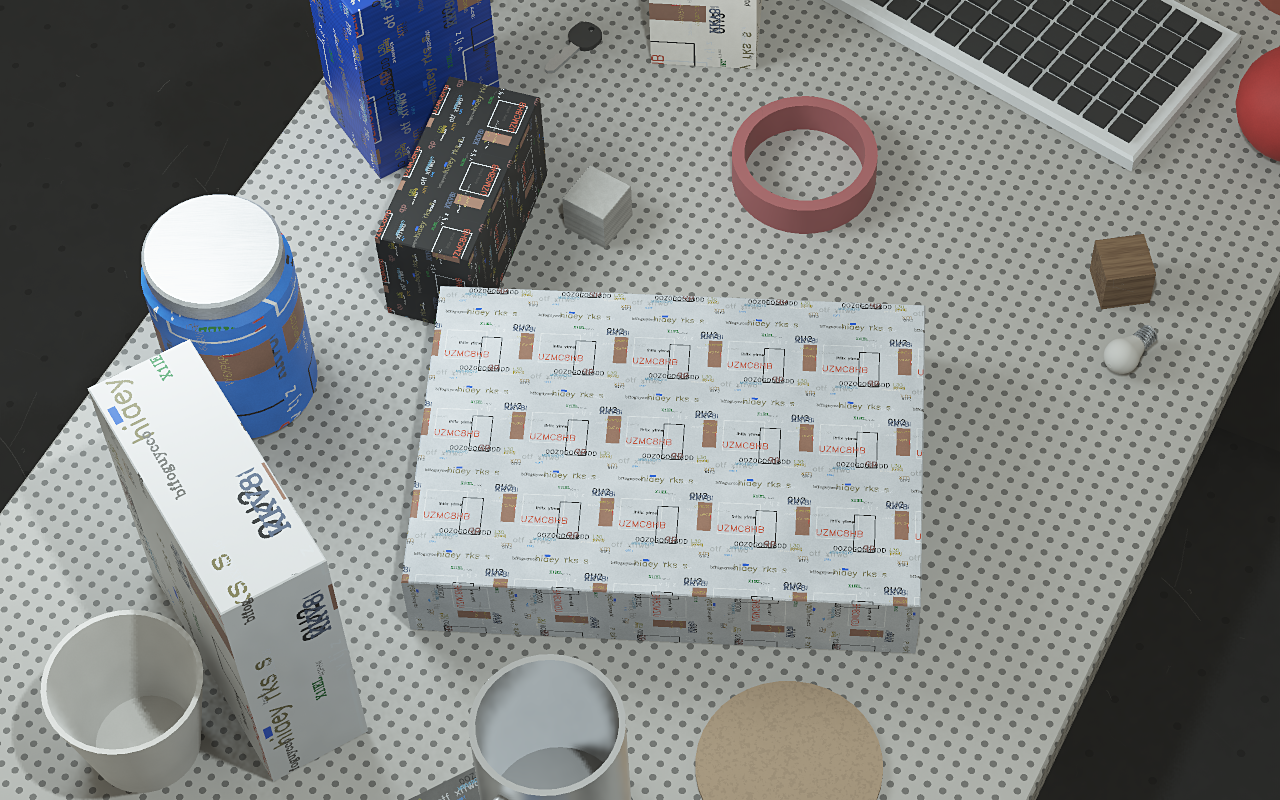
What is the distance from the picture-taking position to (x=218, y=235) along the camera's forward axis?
1579 millimetres

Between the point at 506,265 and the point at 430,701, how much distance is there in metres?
0.30

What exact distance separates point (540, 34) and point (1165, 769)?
0.89 meters

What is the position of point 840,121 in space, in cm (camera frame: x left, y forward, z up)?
(-12.8, 176.7, 17.7)

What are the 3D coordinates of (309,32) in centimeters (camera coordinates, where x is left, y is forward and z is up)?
(33.2, 279.5, 37.0)

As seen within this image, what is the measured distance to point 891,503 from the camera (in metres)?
1.57

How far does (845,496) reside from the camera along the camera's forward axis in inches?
61.80

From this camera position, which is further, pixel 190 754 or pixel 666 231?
pixel 666 231

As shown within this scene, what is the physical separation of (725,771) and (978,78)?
51.6 cm

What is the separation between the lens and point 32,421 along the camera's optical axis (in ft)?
8.35

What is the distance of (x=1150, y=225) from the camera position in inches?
68.40

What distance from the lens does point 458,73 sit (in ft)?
5.71

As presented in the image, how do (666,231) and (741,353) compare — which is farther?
(666,231)

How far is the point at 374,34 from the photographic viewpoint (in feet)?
5.46

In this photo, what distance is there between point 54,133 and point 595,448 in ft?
4.26

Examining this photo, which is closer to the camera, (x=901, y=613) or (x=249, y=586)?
(x=249, y=586)

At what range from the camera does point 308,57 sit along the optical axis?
9.110ft
